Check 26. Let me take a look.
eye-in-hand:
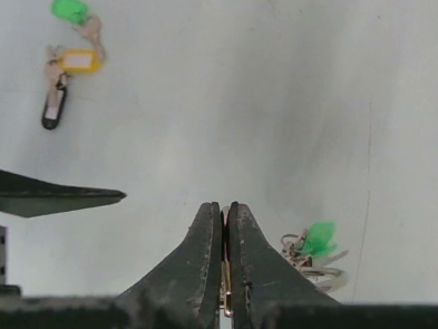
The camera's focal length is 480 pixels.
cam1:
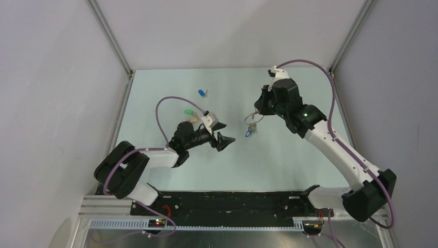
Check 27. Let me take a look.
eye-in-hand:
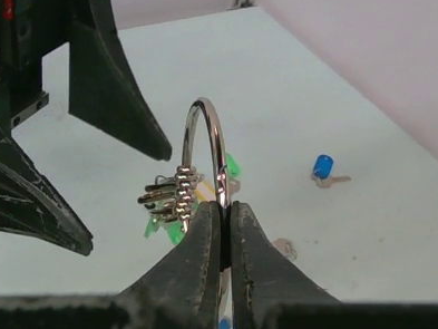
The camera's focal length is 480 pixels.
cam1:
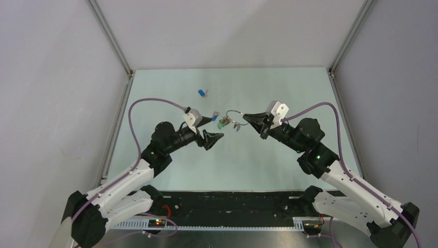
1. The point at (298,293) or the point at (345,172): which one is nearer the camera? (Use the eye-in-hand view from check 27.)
Pretty sure it's the point at (298,293).
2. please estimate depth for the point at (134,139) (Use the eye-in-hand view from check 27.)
Roughly 30.2 cm.
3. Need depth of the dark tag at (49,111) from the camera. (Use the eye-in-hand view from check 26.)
48.2 cm from the camera.
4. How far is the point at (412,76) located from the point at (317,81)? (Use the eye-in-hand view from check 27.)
approx 15.4 cm
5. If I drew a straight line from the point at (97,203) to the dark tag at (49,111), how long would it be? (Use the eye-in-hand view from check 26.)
Looks like 21.1 cm.
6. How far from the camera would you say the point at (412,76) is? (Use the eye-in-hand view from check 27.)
That's 70.8 cm.
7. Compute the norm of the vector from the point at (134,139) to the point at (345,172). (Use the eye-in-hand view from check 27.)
Estimated: 42.1 cm.
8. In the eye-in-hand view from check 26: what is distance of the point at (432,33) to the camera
About 37.4 cm from the camera.
